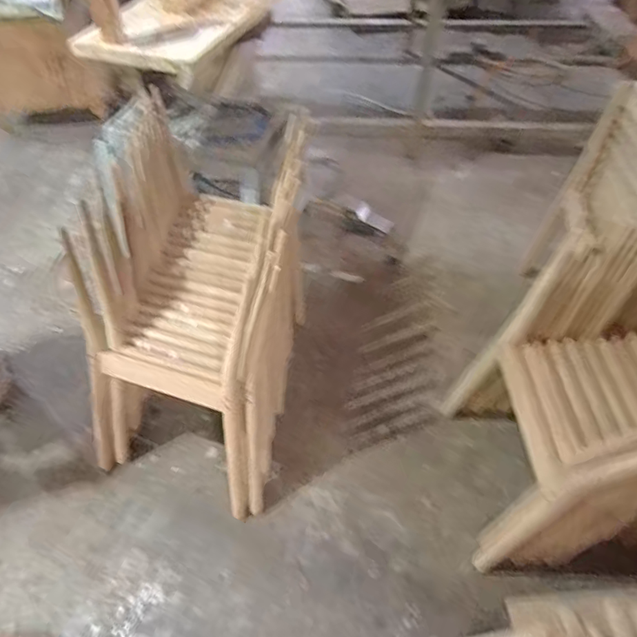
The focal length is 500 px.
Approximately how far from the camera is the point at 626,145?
4.215 feet

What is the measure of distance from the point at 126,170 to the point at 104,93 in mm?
1539

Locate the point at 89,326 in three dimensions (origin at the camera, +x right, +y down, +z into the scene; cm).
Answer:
(-52.0, 1.8, 114.8)

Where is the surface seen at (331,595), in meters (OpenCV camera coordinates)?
(0.032, 0.652, 1.187)

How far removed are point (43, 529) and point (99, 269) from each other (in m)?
0.704

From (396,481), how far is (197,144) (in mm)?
1105

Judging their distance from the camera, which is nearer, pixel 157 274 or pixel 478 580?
pixel 478 580

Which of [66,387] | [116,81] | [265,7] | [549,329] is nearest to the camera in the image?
[549,329]

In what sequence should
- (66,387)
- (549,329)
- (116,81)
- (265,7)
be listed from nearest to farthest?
(549,329)
(265,7)
(66,387)
(116,81)

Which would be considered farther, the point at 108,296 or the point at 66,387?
the point at 66,387

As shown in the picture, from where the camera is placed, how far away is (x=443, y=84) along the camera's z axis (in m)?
2.514

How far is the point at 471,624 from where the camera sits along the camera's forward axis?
111.9 cm

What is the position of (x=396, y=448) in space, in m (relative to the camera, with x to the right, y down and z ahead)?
(0.219, 0.364, 1.413)

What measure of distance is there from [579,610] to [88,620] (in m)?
1.047

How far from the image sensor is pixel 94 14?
106.7 cm

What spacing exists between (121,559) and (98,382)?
43.9 centimetres

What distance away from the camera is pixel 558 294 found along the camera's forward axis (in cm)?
106.5

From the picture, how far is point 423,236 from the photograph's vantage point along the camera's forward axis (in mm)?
1924

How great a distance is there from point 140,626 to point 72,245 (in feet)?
2.859

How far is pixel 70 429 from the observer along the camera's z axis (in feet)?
4.853

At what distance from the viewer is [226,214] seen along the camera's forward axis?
1482 millimetres

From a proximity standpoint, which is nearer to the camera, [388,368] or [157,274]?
[157,274]

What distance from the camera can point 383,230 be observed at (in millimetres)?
1947
